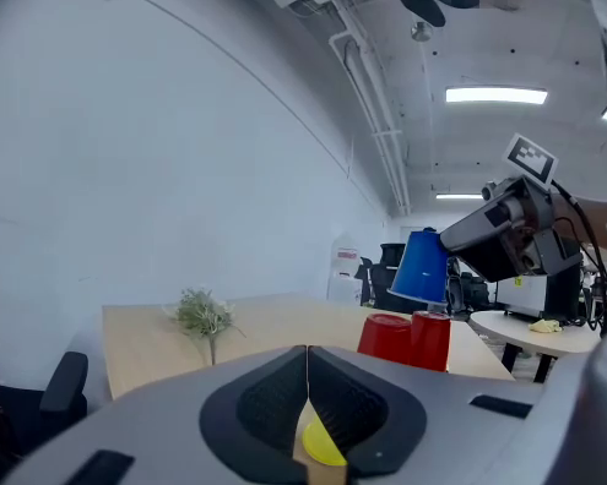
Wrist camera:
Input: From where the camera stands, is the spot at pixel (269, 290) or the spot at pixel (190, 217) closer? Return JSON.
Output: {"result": "spot at pixel (190, 217)"}
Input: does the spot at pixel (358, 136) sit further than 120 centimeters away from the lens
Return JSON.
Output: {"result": true}
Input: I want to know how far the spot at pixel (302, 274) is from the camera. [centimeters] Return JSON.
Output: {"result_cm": 149}
